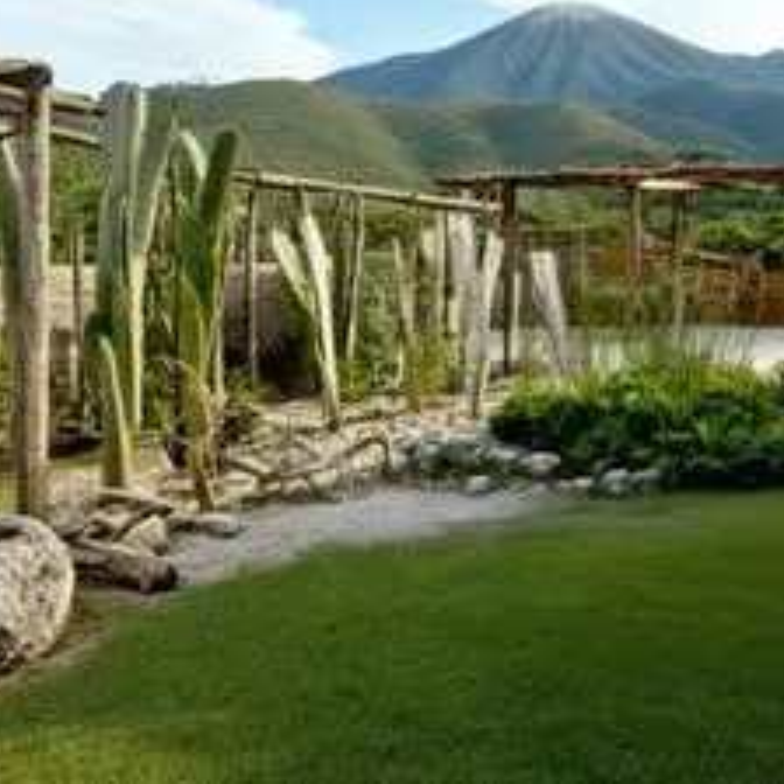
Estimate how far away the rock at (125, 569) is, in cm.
415.6
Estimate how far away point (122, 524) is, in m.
4.516
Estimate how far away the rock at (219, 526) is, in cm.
507.8
